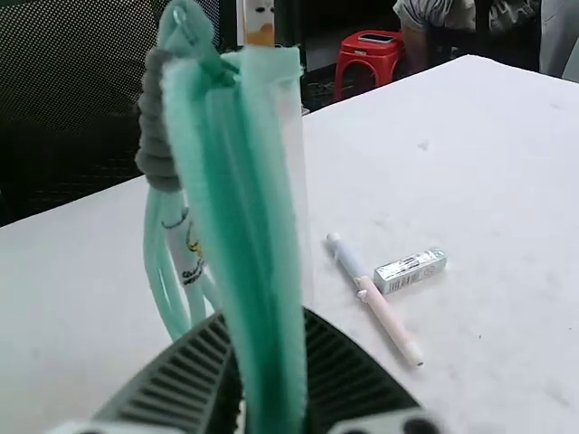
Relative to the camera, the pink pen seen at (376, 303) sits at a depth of 0.307m.
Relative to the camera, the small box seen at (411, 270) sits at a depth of 0.322m.
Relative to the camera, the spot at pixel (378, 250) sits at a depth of 0.361m.
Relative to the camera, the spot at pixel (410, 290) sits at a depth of 0.324m.
